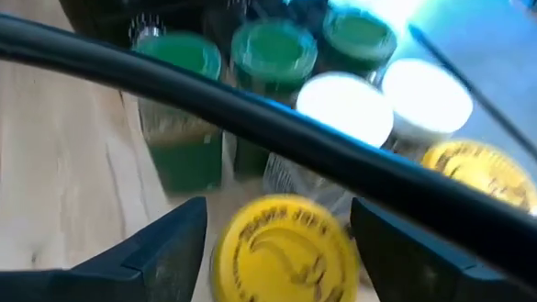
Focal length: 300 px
Prompt: To get the yellow-lidded jar located at [468, 161] centred in the shot as soon as possible, should the camera turn right or left?
Response: right

Prompt: Suppose the image is a map with north at the bottom. Is the white-lidded jar located at [429, 97] north of the yellow-lidded jar located at [468, 161]?
Response: no

Prompt: Which side, left or right, should the arm veer to deliberately nudge the white-lidded jar located at [429, 97]?
Response: right

